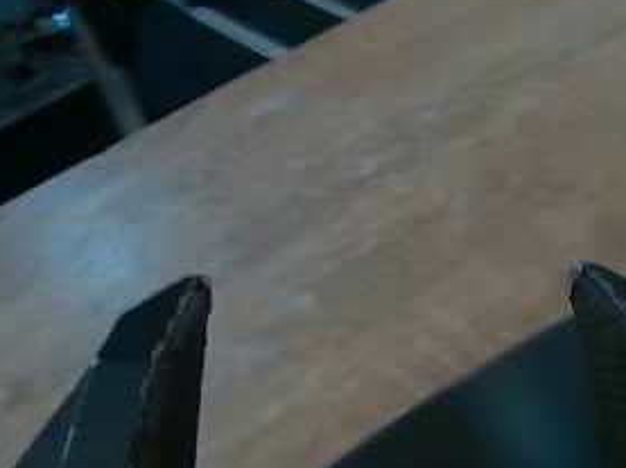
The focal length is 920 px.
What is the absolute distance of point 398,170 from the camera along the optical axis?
333 mm

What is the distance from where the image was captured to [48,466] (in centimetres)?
7.6

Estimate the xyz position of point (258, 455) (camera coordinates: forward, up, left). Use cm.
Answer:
(25.0, -5.9, 1.4)

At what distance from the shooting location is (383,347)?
0.882 feet

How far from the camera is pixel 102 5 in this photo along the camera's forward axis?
4.175 ft

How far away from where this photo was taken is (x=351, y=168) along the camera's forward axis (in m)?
0.342

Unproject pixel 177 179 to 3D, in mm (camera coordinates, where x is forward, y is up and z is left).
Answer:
(366, 22, 54)

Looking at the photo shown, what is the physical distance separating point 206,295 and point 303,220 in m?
0.214

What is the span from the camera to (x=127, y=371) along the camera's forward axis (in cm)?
8.5

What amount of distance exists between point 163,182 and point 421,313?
0.137 metres

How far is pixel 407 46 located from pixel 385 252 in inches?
5.41

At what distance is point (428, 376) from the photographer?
25.6 cm

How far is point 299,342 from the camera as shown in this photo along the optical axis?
27.9 centimetres

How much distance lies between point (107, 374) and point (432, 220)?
0.756ft

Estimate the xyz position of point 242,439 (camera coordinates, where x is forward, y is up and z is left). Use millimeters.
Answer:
(255, -56, 19)

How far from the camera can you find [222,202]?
345mm

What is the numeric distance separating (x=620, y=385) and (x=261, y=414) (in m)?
0.178
